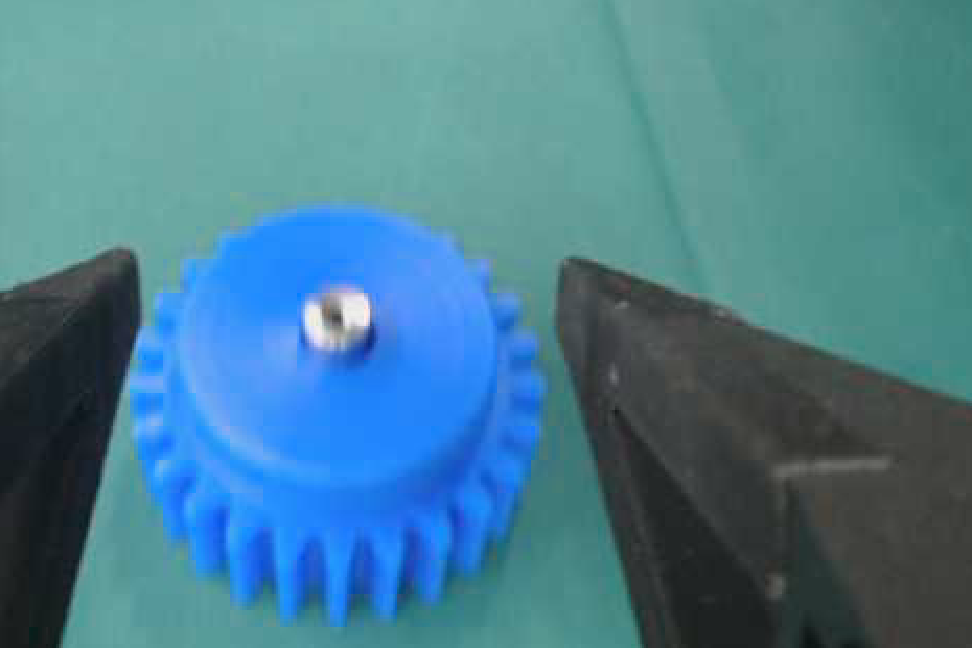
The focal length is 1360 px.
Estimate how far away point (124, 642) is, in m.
0.26
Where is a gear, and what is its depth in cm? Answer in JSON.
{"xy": [333, 414], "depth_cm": 23.9}
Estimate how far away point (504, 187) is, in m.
0.32
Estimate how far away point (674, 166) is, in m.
0.33
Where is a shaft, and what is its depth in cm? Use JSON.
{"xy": [337, 320], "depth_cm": 24.5}
